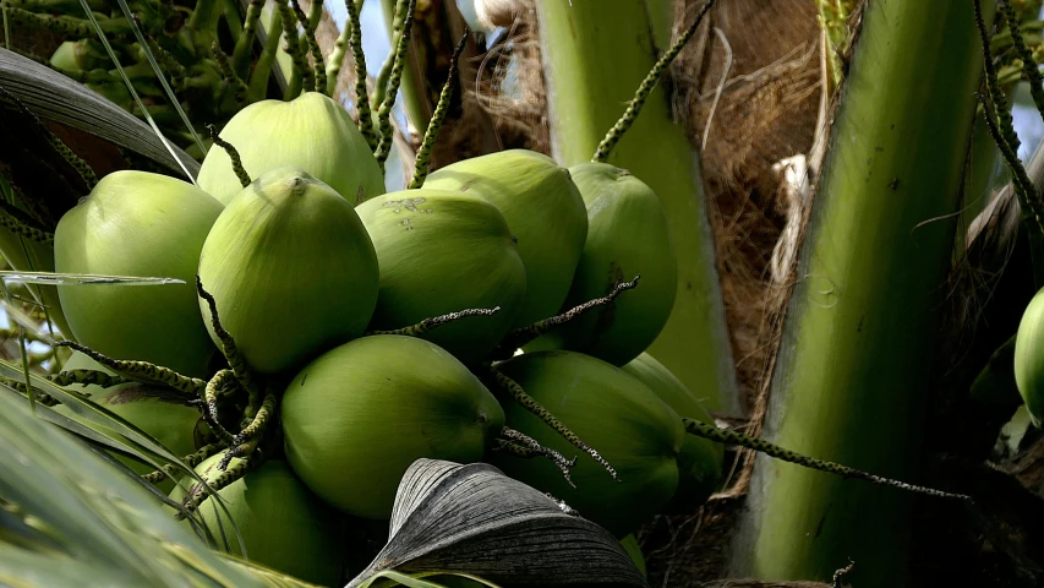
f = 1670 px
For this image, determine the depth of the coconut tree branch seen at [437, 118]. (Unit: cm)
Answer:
It's roughly 158.6cm from the lens.
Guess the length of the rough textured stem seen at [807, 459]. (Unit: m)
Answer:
It measures roughly 0.293m.
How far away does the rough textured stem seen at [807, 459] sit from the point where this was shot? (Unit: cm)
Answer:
158.5cm from the camera.
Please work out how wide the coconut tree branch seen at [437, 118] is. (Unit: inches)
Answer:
My estimate is 0.4in.
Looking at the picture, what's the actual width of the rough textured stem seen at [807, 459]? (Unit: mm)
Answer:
10mm
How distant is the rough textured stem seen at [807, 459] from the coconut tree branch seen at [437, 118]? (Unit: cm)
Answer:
They're about 47.7cm apart.
